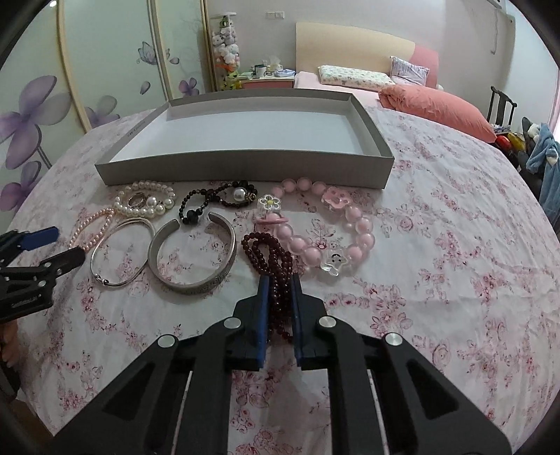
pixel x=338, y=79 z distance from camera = 1.380 m
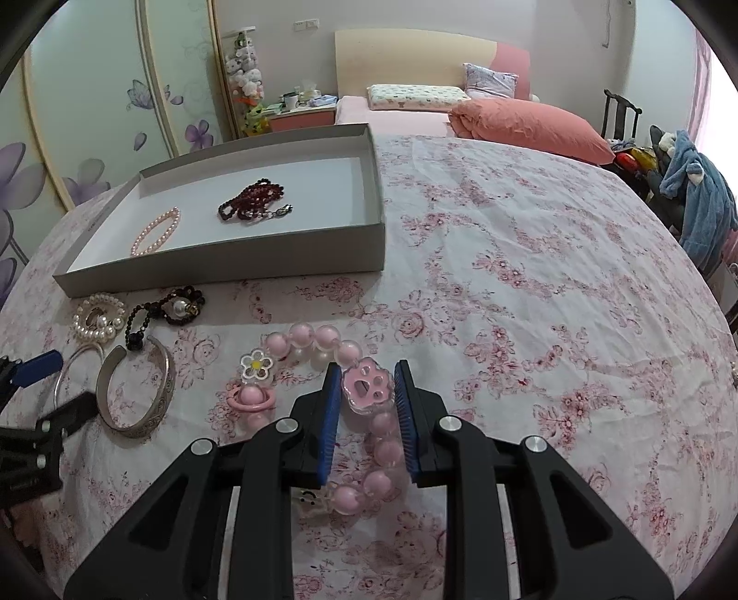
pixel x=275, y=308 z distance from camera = 0.157 m
